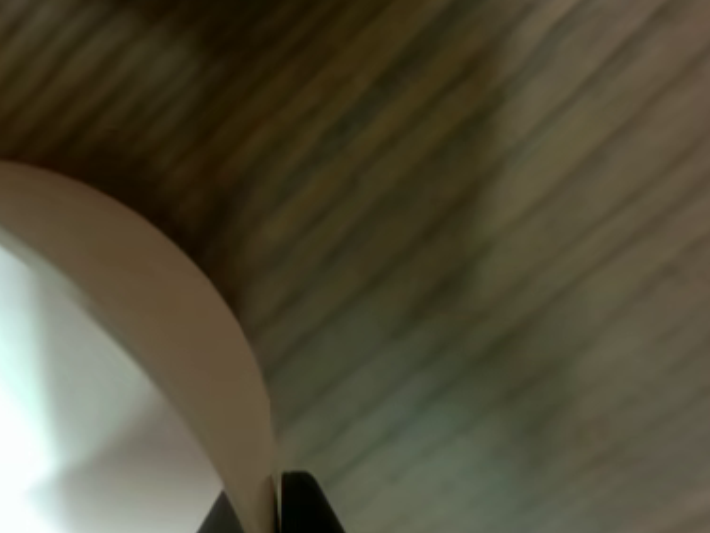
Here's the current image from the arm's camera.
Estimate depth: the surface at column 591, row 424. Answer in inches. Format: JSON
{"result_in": 5.6}

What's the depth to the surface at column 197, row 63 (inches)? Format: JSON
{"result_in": 4.2}

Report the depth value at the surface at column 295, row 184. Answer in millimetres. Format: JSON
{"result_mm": 117}

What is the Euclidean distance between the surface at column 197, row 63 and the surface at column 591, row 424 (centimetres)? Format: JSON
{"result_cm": 11.3}

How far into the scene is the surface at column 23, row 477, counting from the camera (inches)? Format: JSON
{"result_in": 5.1}

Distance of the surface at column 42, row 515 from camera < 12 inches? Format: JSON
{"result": true}

